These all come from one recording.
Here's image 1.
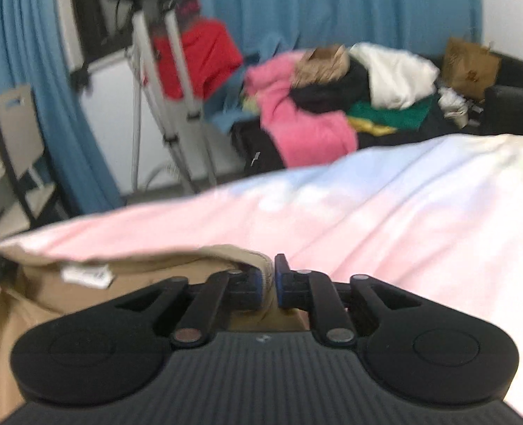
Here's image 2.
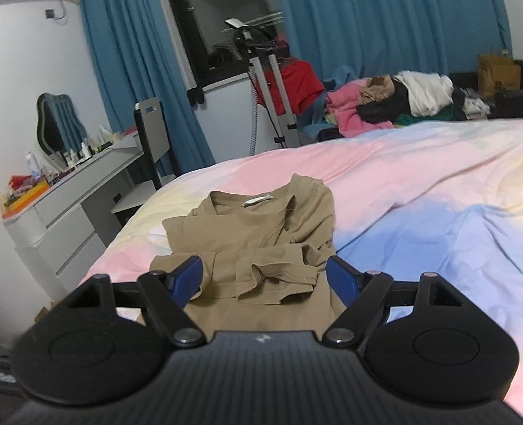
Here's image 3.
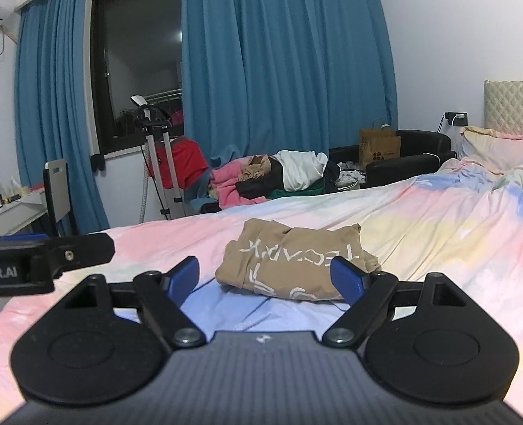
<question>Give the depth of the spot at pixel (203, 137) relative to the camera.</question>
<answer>1628 mm.</answer>
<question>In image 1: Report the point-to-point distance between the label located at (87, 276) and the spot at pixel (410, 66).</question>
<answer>896 mm.</answer>
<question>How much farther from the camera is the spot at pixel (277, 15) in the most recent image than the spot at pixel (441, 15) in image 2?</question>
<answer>503 mm.</answer>
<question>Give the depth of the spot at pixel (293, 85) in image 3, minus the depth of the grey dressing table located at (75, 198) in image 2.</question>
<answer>576 mm.</answer>
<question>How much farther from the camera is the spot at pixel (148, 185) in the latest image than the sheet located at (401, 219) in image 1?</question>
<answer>1514 mm.</answer>
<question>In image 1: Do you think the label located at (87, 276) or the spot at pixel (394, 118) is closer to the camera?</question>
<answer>The label located at (87, 276).</answer>
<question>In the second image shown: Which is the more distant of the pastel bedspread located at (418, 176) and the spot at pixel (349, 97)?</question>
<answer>The spot at pixel (349, 97).</answer>
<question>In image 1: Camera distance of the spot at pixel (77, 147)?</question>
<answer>1105 mm.</answer>
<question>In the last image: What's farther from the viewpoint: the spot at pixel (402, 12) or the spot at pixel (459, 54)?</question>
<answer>The spot at pixel (402, 12).</answer>
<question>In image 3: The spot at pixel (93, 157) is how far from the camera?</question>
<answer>1567 mm.</answer>
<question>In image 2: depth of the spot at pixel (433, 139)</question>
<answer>465 mm.</answer>
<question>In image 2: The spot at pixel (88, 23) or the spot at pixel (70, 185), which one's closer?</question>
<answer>The spot at pixel (70, 185).</answer>
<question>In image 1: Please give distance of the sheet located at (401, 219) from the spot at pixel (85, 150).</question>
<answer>1480 mm.</answer>
